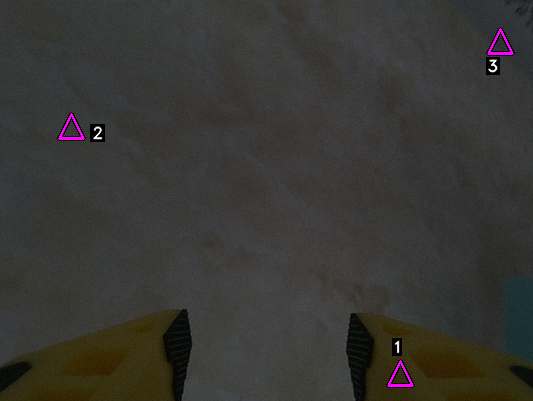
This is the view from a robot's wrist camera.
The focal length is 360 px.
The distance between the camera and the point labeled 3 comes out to 51.5 cm.
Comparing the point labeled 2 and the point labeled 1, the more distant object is the point labeled 2.
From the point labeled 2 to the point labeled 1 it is 23.0 cm.
